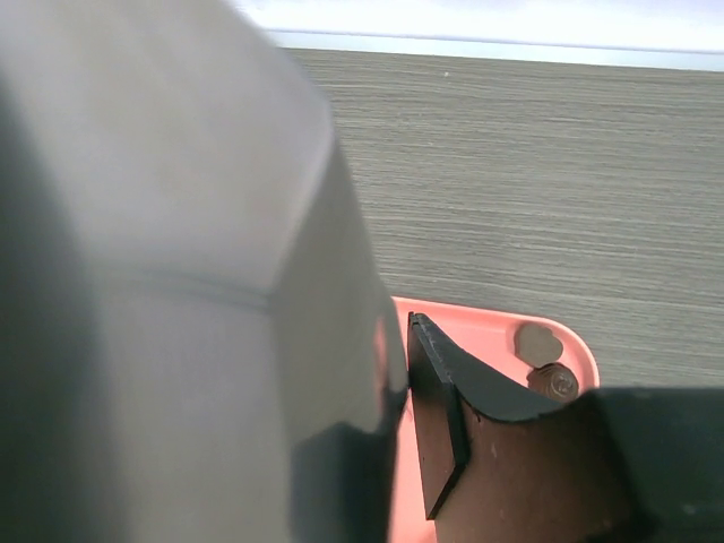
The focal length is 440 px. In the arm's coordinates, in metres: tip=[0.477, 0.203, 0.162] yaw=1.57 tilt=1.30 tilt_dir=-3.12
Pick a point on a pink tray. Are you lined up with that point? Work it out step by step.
Pink tray: at (483, 333)
Spot straight below the gripper: (379, 391)
Error right in the image ≈ 0.067 m
Error up in the image ≈ 0.034 m
Image right, in the arm's axes = (cos(yaw), sin(yaw)) = (cos(1.57), sin(1.57)) = (0.001, 1.000)
Image up, in the arm's axes = (-sin(yaw), cos(yaw)) = (-1.000, 0.001)
Move = error right × image right + error up × image up = 0.067 × (0.001, 1.000) + 0.034 × (-1.000, 0.001) = (-0.034, 0.067) m
Target = tip + move = (0.477, 0.203) + (-0.034, 0.067) = (0.443, 0.270) m
Distance to move = √((-0.034)² + 0.067²) = 0.075 m
Lined up (within 0.02 m)? 0.075 ≥ 0.02, so no
